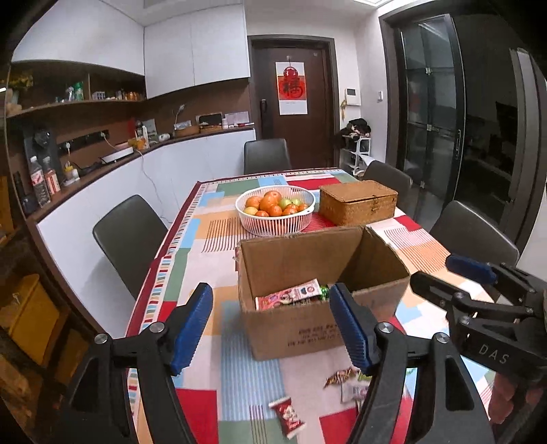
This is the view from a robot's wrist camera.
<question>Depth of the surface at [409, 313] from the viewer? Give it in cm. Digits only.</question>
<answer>33.2</answer>
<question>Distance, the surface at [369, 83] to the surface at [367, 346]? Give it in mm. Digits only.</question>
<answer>2448</answer>
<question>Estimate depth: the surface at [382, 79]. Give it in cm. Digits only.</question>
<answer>138.0</answer>
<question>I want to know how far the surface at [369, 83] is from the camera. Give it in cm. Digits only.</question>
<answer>162.0</answer>
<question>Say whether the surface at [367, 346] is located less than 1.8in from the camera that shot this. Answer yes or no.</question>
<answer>No</answer>
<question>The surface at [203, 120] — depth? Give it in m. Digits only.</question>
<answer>1.823</answer>
